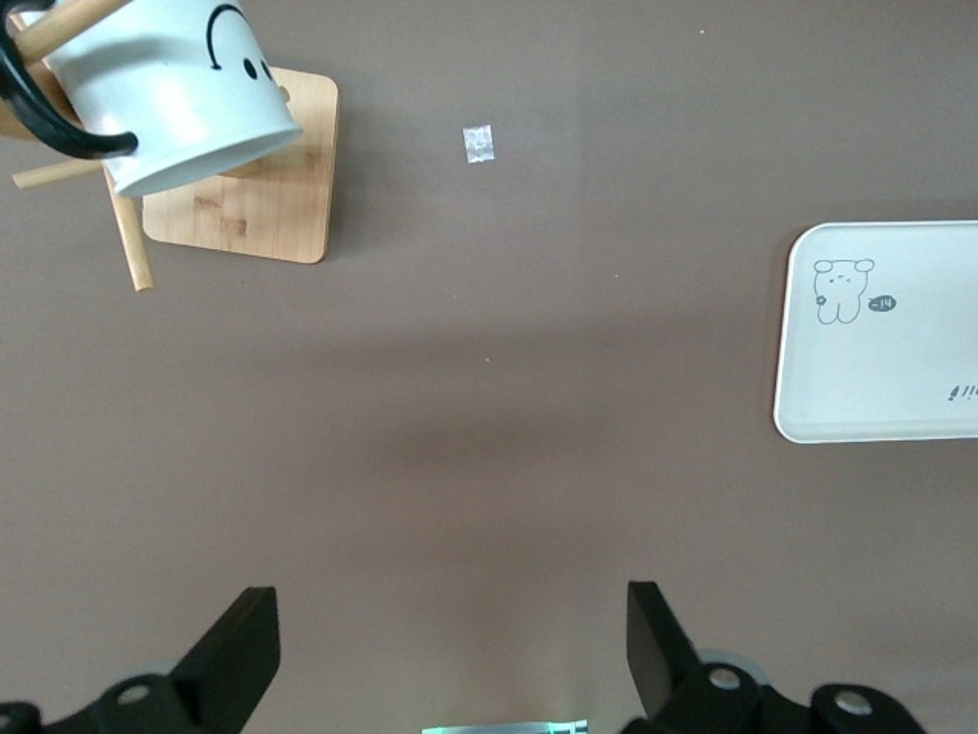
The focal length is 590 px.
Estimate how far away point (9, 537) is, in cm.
60.3
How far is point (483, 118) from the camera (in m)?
0.52
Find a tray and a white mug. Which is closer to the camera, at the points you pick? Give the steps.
Tray: at (877, 366), depth ≈ 59.1 cm
White mug: at (168, 77), depth ≈ 24.9 cm
Comparison: 24.9 < 59.1
Closer: white mug
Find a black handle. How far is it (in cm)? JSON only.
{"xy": [69, 141], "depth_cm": 23.3}
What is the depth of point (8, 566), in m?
0.61
